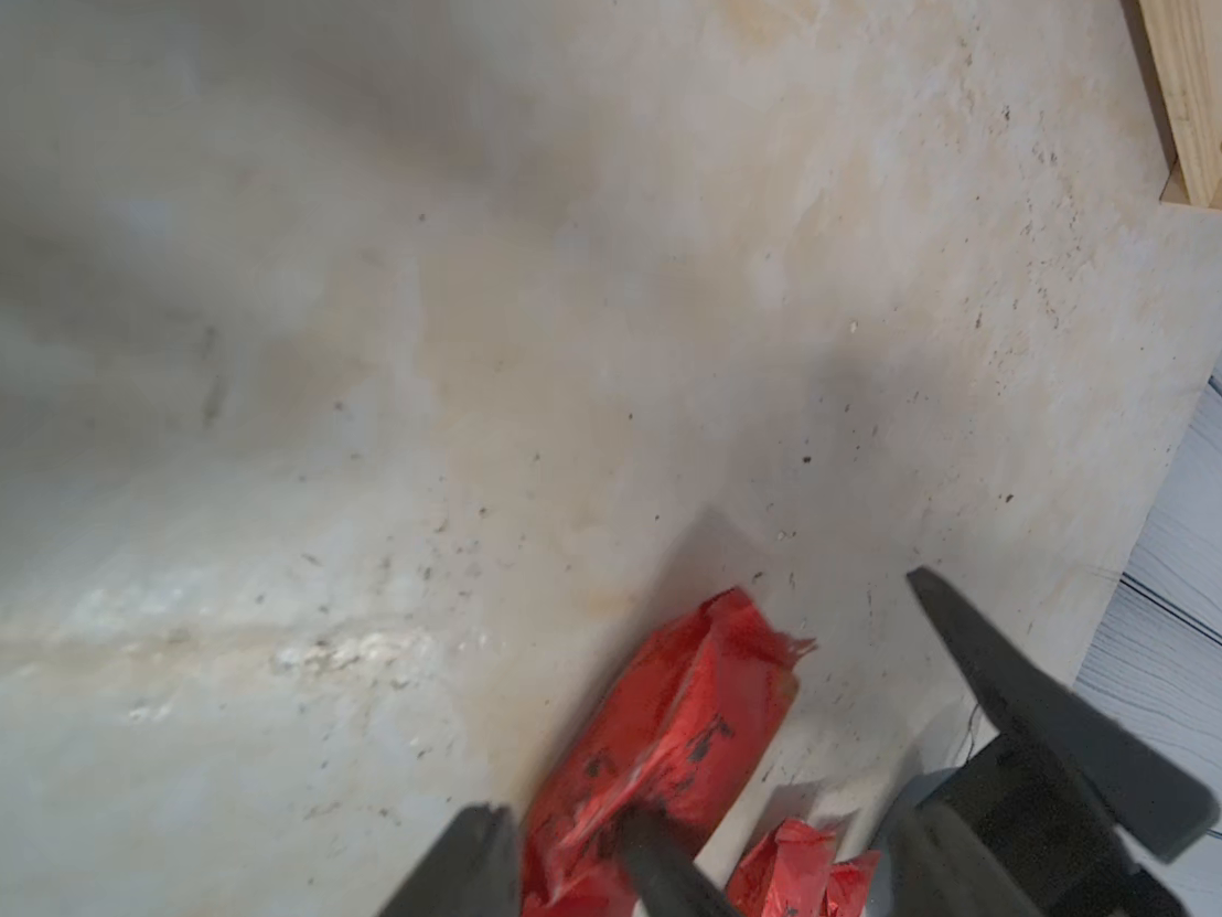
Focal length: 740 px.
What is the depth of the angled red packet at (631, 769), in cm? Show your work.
Real span ≈ 4.3 cm
Edges: (580, 733), (714, 829)
Apparent span = √((714 − 580)² + (829 − 733)²) = 165 px
Depth = focal length × real span ÷ apparent span = 740 × 4.3 ÷ 165 = 19.3 cm
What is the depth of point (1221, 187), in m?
0.389
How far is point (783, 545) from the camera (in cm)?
23.5
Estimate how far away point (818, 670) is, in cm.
28.6
